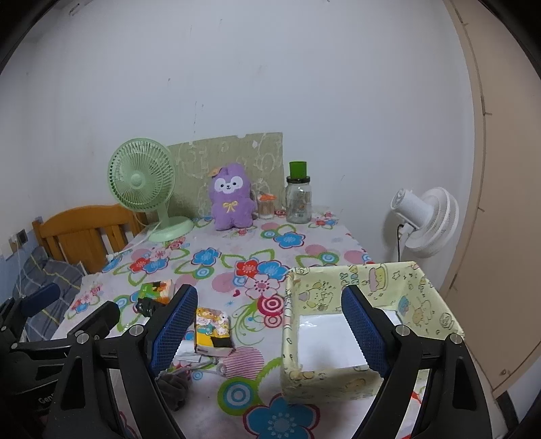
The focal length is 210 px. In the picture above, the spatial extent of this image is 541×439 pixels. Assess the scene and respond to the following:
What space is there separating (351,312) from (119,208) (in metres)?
0.879

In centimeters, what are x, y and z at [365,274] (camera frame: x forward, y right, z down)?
(26.3, 13.3, 5.9)

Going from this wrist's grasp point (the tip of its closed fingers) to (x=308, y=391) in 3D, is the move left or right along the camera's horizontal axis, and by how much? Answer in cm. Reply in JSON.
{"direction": "right", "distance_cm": 3.4}

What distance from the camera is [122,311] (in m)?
0.319

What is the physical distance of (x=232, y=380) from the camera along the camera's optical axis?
216 millimetres

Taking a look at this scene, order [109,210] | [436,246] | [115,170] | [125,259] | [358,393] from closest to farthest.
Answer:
1. [358,393]
2. [115,170]
3. [125,259]
4. [436,246]
5. [109,210]

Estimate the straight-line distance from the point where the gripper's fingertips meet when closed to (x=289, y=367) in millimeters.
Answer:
78

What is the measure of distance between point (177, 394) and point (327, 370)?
0.173 metres

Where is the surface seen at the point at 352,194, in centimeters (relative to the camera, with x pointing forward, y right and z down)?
(75.9, 32.5, -14.7)

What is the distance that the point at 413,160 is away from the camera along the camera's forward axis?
701 millimetres

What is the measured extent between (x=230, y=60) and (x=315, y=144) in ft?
1.423

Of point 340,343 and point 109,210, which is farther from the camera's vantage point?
point 109,210

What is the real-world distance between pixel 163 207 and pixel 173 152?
0.210 m

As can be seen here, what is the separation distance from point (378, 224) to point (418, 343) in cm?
87.4

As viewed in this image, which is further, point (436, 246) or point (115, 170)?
point (436, 246)

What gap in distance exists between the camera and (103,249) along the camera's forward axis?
769 mm

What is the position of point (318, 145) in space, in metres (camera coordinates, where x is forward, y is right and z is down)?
(0.679, 0.173, -0.305)

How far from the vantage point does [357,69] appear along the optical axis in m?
0.548

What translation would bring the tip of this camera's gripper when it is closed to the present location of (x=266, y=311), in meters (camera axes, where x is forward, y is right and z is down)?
(0.203, -0.006, 0.098)

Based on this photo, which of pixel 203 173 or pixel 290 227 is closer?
pixel 290 227

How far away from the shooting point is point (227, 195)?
0.621 meters

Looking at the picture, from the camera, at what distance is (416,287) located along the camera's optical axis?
231mm

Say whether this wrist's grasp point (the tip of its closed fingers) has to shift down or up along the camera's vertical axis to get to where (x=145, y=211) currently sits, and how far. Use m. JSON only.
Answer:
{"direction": "up", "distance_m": 0.096}

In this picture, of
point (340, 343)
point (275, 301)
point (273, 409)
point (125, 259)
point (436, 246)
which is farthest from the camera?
point (436, 246)

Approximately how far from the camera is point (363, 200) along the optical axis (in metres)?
0.771

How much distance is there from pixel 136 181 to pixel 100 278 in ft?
0.926

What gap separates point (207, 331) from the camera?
0.833ft
